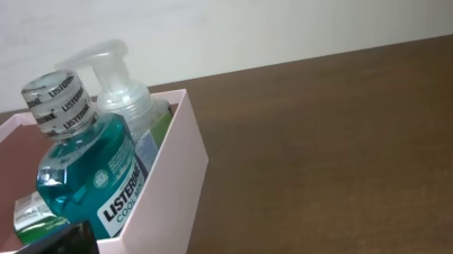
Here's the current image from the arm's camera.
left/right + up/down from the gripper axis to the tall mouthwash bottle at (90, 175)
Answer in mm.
left: 111 mm, then down: 60 mm
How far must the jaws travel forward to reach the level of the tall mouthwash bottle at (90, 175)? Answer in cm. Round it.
11 cm
